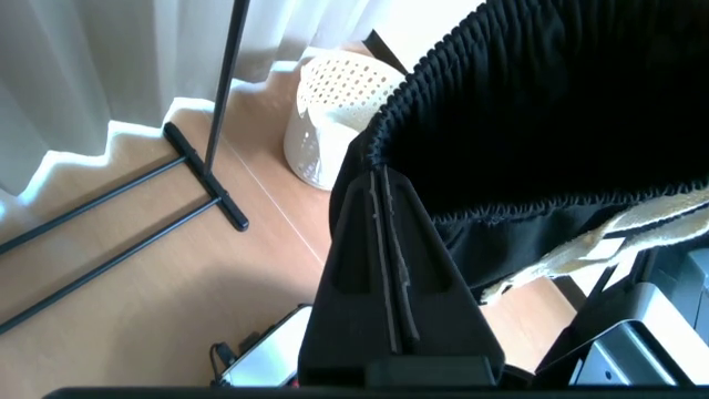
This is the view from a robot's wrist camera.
distance camera to the point at (54, 170)	0.940 m
distance camera to the point at (184, 147)	1.068 m
distance camera to the point at (104, 204)	0.958 m
